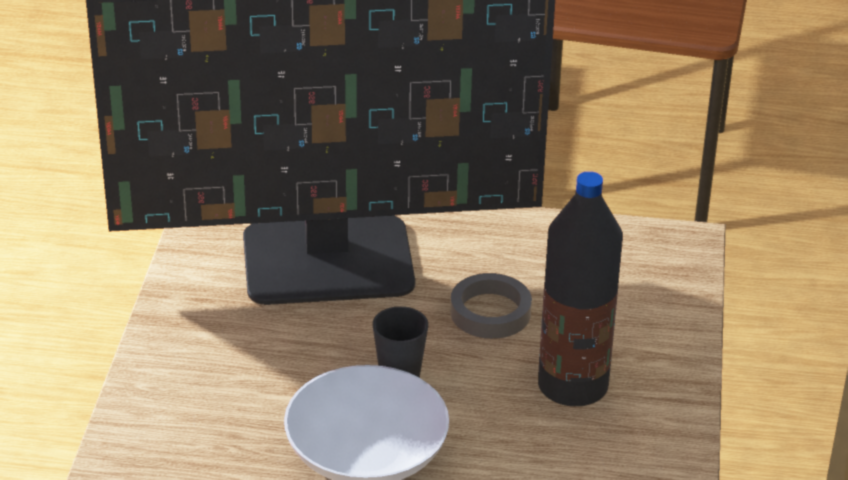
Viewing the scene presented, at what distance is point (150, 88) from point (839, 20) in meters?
2.847

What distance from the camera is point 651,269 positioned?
2.679 m

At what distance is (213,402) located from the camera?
245.9cm

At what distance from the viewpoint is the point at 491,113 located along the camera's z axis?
2.561m

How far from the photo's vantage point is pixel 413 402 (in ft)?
7.965

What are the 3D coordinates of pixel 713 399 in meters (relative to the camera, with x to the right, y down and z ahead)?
(0.355, 0.196, 2.478)

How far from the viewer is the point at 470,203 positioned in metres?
2.645

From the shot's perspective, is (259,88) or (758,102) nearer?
(259,88)

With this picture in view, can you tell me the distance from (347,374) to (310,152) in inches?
12.05

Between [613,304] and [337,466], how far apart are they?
0.378 meters

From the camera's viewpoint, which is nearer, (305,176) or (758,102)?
(305,176)

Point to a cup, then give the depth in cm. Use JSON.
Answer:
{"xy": [400, 338], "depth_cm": 248.8}

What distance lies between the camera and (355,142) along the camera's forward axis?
8.413ft

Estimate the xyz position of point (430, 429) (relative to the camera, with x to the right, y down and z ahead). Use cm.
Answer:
(0.8, 22.5, 239.7)

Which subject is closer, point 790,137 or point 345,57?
point 345,57

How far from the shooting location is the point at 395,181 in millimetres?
2609

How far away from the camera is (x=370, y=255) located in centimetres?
267.7

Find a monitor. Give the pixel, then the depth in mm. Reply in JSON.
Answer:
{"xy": [319, 126], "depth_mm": 2543}

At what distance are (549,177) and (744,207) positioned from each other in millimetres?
427
